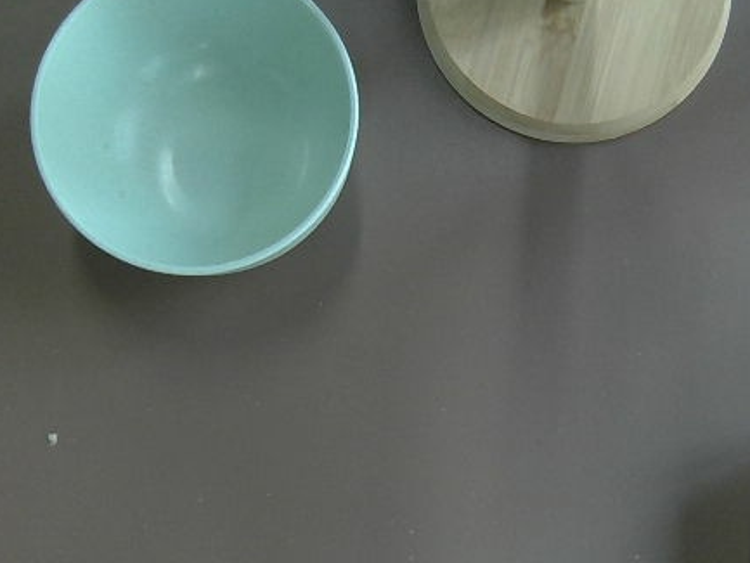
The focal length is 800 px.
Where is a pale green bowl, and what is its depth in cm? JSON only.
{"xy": [191, 120], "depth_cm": 37.3}
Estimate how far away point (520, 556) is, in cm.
37.5
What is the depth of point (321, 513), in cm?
37.6
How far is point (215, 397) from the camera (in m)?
0.379
